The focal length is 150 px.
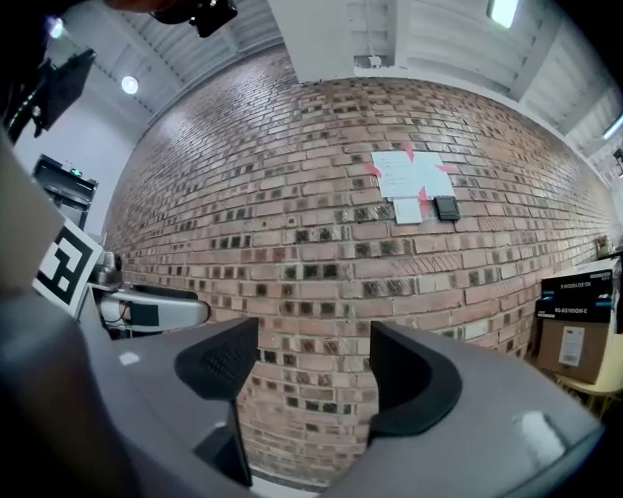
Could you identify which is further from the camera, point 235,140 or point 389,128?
point 235,140

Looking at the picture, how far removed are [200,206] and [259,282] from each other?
0.558m

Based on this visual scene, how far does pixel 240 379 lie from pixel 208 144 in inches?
51.43

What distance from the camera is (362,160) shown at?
520 millimetres

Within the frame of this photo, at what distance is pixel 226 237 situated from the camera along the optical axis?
59.2 centimetres

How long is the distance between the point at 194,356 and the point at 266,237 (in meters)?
0.526

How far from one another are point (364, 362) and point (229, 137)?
1.319 meters

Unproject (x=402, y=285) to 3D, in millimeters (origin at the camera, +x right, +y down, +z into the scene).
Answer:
(274, 110, 409)

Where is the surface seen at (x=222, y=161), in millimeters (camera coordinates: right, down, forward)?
(-508, -500, 719)

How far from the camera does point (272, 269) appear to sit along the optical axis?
514 mm

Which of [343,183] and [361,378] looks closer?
[361,378]

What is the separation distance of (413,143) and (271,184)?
0.628m

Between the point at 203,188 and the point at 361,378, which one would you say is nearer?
the point at 361,378

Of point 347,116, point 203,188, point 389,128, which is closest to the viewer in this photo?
point 389,128

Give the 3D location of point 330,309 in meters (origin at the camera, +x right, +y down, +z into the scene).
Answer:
(0.059, 0.186, 0.445)

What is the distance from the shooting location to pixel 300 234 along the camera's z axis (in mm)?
516

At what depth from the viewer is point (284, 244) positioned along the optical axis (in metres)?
0.523

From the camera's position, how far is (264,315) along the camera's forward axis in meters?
0.487

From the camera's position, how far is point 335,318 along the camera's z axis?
436mm

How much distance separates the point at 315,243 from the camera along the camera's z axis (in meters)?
0.500

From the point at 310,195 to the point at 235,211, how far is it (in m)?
0.337

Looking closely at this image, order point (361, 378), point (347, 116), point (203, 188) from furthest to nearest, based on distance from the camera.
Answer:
1. point (203, 188)
2. point (347, 116)
3. point (361, 378)

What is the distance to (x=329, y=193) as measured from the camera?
0.525 m
